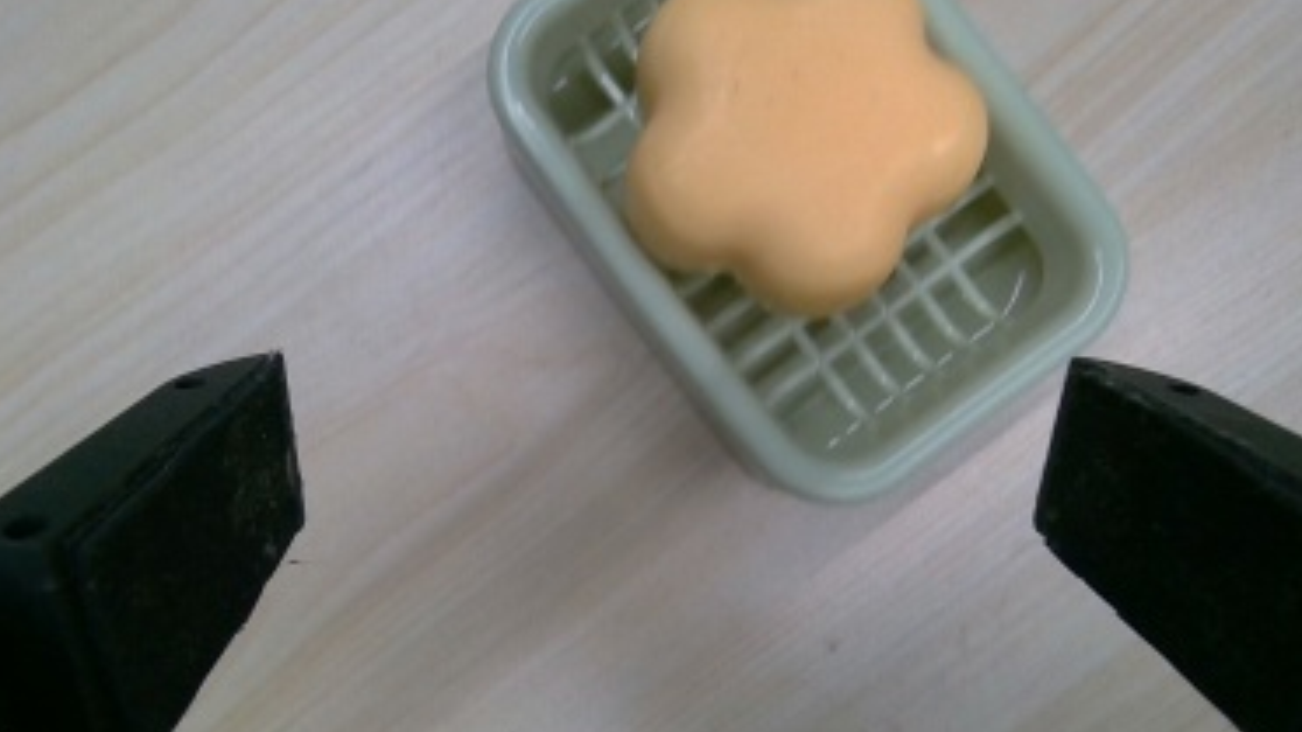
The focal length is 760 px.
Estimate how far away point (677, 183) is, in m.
0.132
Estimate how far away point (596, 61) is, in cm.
16.6
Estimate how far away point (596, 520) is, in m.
0.180
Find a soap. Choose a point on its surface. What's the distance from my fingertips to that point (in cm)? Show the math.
Where the fingertips would meet: at (685, 425), depth ≈ 11.2 cm
Soap: at (810, 145), depth ≈ 13.1 cm
Forward = object depth - fingertip depth = 13.1 - 11.2 = 1.9 cm
Right of the fingertips ≈ 2.4 cm
Down from the fingertips ≈ -4.7 cm
Straight-line distance = √(forward² + right² + down²) = √(1.9² + 2.4² + (-4.7)²) = 5.6 cm
